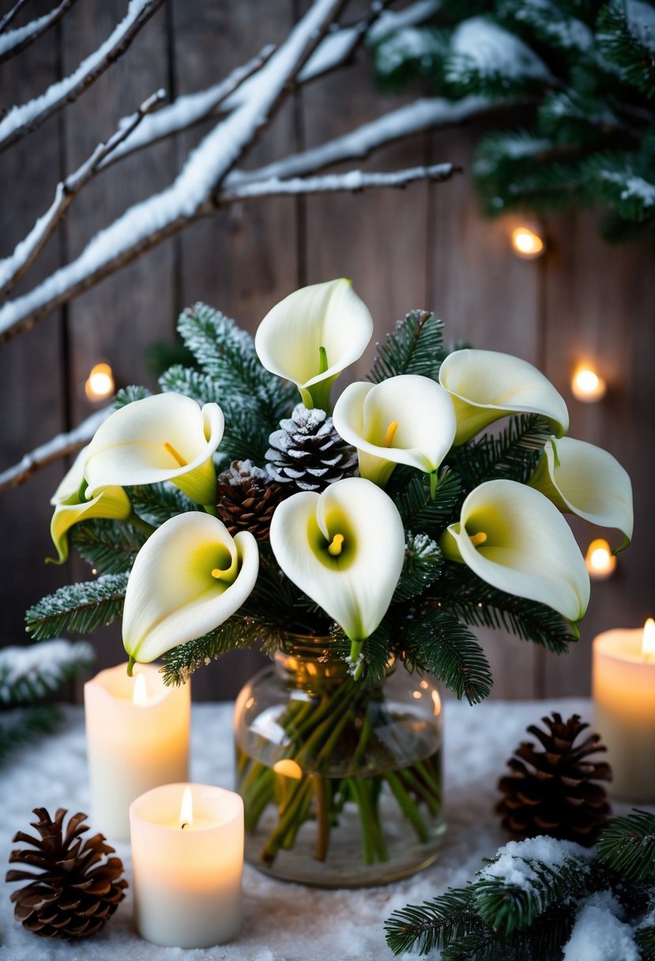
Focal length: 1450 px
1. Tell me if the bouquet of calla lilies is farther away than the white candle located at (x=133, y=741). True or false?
false
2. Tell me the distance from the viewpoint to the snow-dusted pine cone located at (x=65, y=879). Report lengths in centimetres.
The camera is 88.3 cm from the snow-dusted pine cone located at (x=65, y=879).
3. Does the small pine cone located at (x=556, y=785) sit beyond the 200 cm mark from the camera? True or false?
false
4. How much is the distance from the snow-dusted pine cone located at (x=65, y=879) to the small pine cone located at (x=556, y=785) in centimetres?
I get 32.9 cm.
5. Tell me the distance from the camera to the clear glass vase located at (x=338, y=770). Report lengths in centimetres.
I'd say 93.1 cm.
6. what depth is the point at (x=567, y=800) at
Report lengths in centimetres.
96.1 cm.
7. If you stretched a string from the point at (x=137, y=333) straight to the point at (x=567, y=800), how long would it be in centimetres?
Just about 54.6 cm.
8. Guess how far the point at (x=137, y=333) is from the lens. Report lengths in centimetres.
It's roughly 124.2 cm from the lens.
